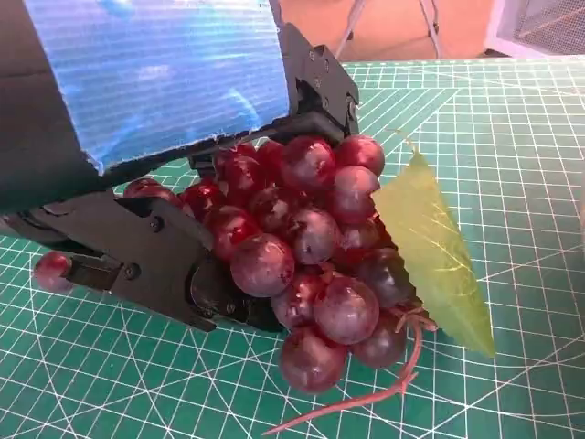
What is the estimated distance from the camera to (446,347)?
0.403 feet

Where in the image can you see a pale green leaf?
(433, 247)

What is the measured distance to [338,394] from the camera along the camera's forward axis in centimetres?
11.8

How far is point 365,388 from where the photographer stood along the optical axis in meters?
0.12

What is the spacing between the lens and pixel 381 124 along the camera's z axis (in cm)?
21.7

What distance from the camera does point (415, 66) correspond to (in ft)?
0.86

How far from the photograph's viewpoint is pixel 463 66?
0.25m
